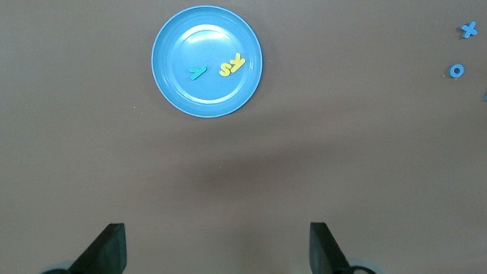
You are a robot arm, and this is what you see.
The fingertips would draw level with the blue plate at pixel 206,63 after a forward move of 41.8 centimeters.
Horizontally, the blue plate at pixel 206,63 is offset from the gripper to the left.
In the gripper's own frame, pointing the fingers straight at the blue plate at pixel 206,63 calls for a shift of 4.9 centimeters left and 11.4 centimeters up.
